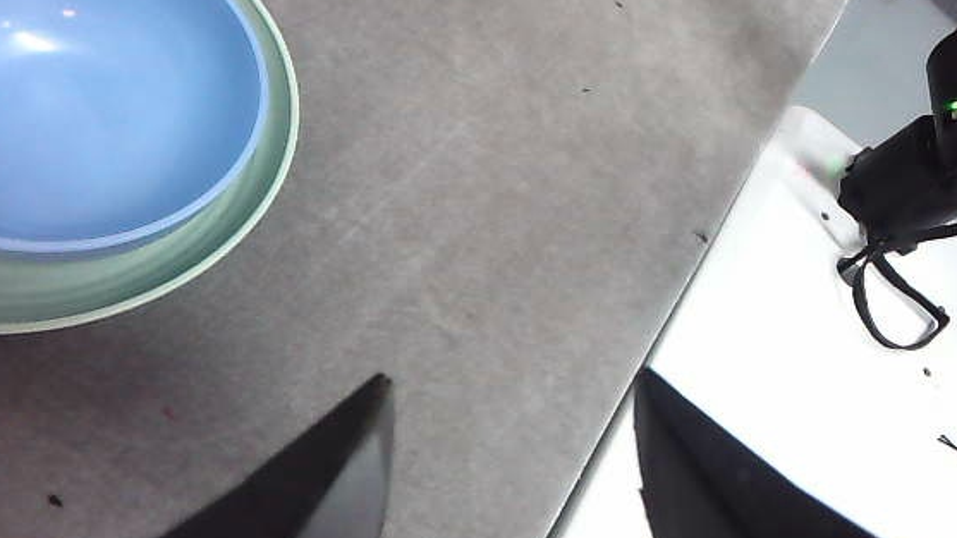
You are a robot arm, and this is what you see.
What's the lateral misalignment of the bowl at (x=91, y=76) relative to the jaws? -> 17.2 cm to the left.
Along the approach axis only, how far from the fingertips to the bowl? -> 21.0 cm.
Using the camera on my hand, how far up or down is the bowl from where I point? -> 1.0 cm up.
